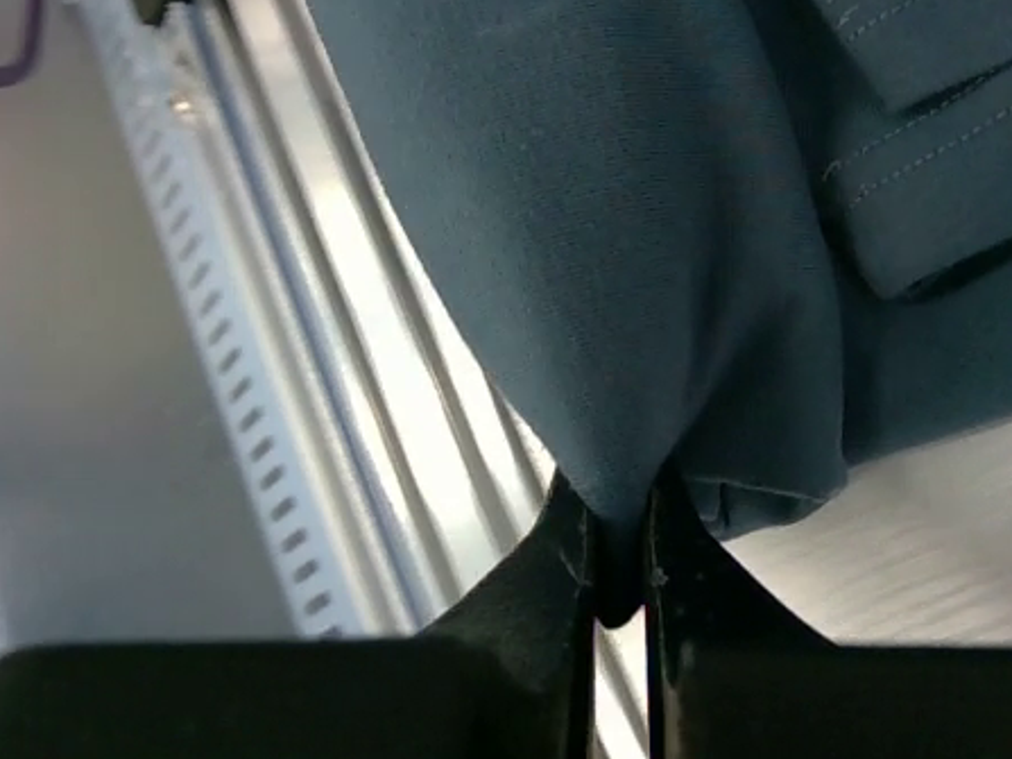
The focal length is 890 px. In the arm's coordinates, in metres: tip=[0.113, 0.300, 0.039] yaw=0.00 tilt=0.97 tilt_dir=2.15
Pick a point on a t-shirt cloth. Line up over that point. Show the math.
T-shirt cloth: pixel (576, 195)
Going straight down, the gripper lands at: (732, 446)
Gap right in the image ≈ 0.013 m (measured parallel to the ground, though from here the point appears left of the landing spot)
Gap up in the image ≈ 0.044 m
Image right, in the arm's axes = (cos(yaw), sin(yaw)) = (cos(0.00), sin(0.00)) = (1.000, 0.000)
Image up, in the arm's axes = (-sin(yaw), cos(yaw)) = (0.000, 1.000)
Move = gap right * image right + gap up * image up = 0.013 * (1.000, 0.000) + 0.044 * (0.000, 1.000) = (0.013, 0.044) m
Goal = tip + move = (0.113, 0.300) + (0.013, 0.044) = (0.126, 0.344) m
Length of the move = sqrt(0.013^2 + 0.044^2) = 0.046 m
Lined up already (within 0.02 m)? 0.046 >= 0.02, so no
